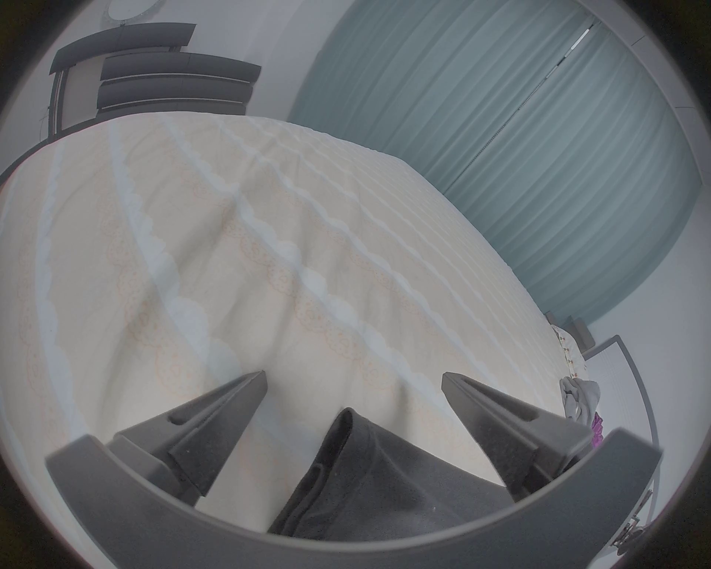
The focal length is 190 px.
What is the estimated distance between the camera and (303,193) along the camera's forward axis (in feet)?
0.621

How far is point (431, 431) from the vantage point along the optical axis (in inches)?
4.22

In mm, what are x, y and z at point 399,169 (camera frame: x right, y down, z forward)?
(182, -471, 698)

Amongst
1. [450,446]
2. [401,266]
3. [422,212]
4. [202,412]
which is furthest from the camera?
[422,212]

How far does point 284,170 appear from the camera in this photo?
0.201 m

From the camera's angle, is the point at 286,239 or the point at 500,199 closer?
the point at 286,239

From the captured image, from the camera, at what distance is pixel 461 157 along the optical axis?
1038mm

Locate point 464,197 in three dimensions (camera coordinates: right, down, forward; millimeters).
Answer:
(767, -611, 1154)

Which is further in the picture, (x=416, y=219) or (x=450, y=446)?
(x=416, y=219)

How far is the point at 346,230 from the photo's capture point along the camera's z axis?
0.190m

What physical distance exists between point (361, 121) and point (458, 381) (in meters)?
1.759

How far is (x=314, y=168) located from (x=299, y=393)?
10.97 inches

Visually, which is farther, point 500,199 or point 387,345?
point 500,199

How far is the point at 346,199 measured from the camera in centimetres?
23.4

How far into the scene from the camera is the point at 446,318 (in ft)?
0.645

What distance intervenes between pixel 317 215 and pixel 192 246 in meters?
0.115

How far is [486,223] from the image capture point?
115.8 centimetres

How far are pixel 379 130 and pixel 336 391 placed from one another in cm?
166.5

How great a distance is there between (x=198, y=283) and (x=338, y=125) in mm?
1823

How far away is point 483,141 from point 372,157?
1.001 m

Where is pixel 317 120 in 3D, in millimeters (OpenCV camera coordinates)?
(-335, -1472, 1380)

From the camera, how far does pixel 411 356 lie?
0.454 ft

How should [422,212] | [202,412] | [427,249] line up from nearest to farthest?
[202,412], [427,249], [422,212]
